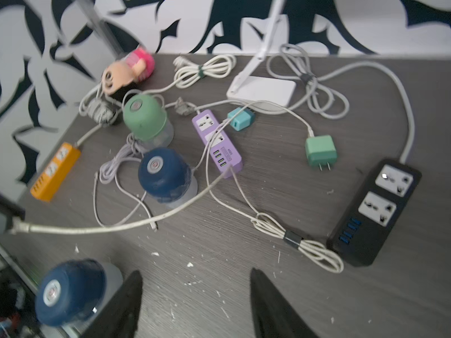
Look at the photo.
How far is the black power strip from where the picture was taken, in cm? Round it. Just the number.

26

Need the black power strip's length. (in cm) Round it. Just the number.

16

